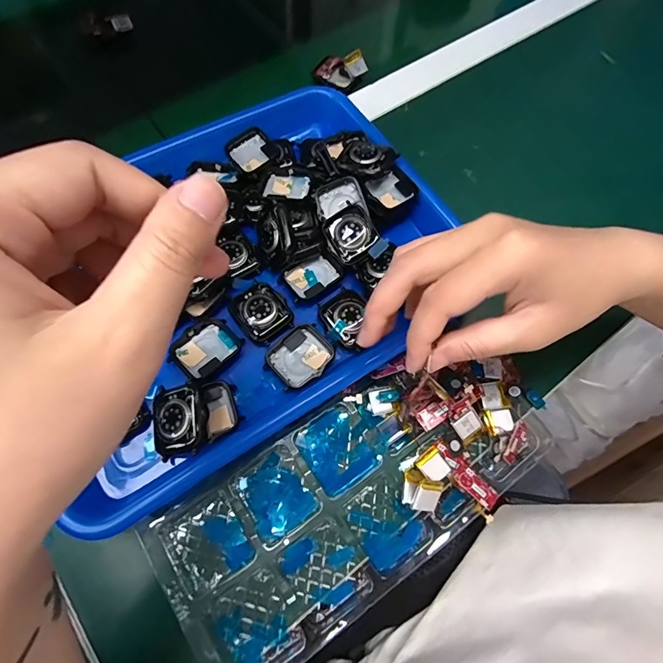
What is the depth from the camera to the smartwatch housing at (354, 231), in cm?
30.3
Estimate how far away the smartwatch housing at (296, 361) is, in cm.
28.9
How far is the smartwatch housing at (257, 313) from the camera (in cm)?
29.7
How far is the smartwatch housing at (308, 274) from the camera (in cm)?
30.8
